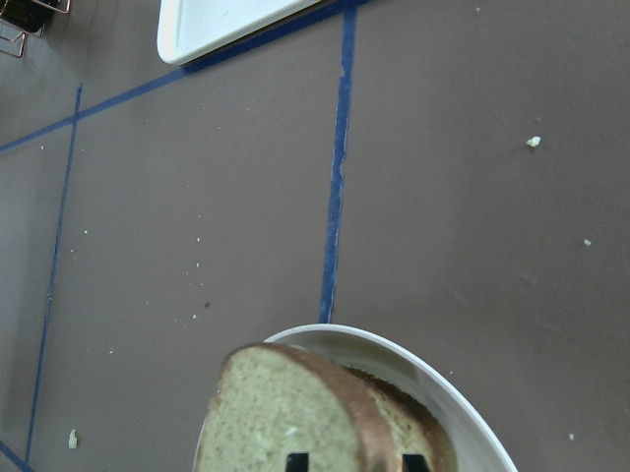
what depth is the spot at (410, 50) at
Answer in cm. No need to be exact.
Around 25 cm
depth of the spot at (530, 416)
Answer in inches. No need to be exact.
Around 7 in
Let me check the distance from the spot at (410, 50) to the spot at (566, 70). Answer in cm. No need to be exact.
Around 8 cm
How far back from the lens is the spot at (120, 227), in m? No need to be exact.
Around 0.43 m
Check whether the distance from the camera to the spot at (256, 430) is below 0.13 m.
No
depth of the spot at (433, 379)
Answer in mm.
Around 193 mm
